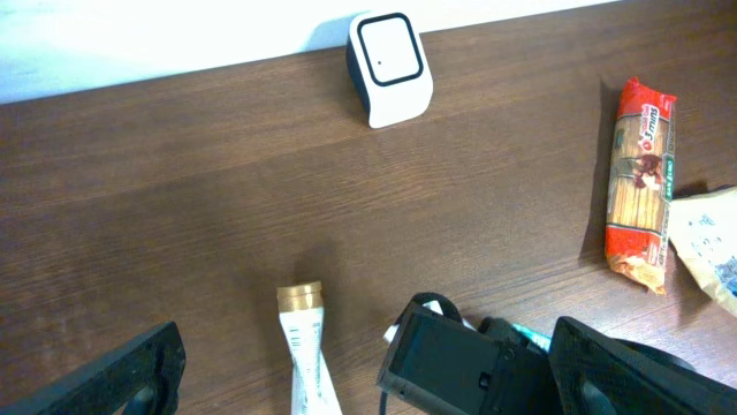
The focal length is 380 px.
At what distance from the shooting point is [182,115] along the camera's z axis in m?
0.482

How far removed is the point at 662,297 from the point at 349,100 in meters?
0.516

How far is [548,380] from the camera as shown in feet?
0.634

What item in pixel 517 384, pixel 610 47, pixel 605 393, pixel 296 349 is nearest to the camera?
pixel 605 393

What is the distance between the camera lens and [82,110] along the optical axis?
1.524 feet

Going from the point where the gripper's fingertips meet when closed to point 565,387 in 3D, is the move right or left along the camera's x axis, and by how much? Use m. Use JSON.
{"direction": "right", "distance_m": 0.046}

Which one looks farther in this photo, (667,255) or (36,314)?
(667,255)

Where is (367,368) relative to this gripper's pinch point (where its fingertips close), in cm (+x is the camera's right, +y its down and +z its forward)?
(-0.2, 15.0, 33.3)

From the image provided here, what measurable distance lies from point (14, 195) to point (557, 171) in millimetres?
697

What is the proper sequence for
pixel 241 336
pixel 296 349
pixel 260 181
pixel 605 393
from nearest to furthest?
pixel 605 393
pixel 296 349
pixel 241 336
pixel 260 181

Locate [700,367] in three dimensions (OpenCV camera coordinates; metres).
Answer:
(0.439, 0.211, 0.493)

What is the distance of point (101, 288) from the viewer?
0.411 meters

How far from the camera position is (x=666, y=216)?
0.502 m

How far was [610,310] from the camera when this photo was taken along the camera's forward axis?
1.627 ft

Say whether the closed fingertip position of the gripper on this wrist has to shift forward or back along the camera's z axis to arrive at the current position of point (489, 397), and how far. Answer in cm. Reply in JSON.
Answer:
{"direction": "forward", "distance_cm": 9.5}

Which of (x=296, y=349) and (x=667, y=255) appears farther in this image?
(x=667, y=255)

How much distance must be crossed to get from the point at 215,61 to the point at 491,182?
0.412m

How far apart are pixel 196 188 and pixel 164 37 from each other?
18.3 cm

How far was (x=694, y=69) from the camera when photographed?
0.653 metres

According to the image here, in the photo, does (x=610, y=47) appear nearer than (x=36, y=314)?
No

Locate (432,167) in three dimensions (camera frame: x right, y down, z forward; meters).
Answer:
(0.085, -0.056, 0.516)

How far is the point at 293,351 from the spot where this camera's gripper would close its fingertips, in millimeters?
317

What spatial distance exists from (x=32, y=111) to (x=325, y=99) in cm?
36.0

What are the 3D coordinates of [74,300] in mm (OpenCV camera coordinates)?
(-323, 100, 403)

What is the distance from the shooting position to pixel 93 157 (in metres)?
0.451

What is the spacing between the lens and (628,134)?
54.8 centimetres

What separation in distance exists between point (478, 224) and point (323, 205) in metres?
0.208
